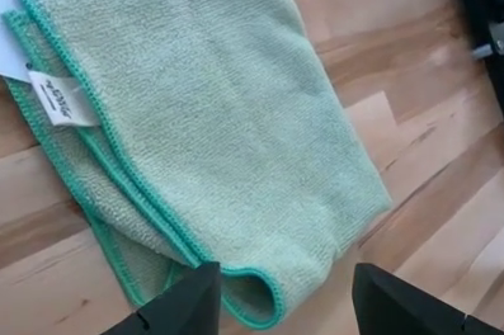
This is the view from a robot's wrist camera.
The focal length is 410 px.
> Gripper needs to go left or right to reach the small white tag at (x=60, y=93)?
left
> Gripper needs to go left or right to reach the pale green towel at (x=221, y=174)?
left
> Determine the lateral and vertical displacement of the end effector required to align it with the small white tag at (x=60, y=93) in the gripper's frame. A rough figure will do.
left: 10 cm and up: 4 cm
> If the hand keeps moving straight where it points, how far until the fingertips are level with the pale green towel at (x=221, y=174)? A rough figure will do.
approx. 13 cm
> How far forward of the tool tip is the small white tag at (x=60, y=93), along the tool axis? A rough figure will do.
approx. 9 cm
